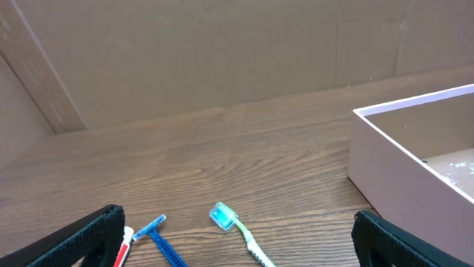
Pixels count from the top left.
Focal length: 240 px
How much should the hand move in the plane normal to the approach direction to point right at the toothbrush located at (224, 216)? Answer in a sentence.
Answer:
To center the toothbrush located at (224, 216) on the tool axis, the gripper moves 1.5cm left and 14.8cm down.
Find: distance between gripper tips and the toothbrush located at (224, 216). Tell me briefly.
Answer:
Distance from the fingertips to the toothbrush located at (224, 216): 21.1cm.
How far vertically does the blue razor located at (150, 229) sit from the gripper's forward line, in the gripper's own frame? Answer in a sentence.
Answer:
Measured in the wrist cam image, the blue razor located at (150, 229)'s vertical distance from the end effector's aim line is 16.3cm down.
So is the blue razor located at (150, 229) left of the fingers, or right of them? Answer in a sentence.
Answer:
Aligning the TCP with the blue razor located at (150, 229) requires a shift to the left.
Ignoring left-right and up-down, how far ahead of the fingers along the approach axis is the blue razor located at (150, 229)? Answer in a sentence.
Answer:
Looking down the gripper's axis, the fingertips are behind the blue razor located at (150, 229) by 14.3cm.
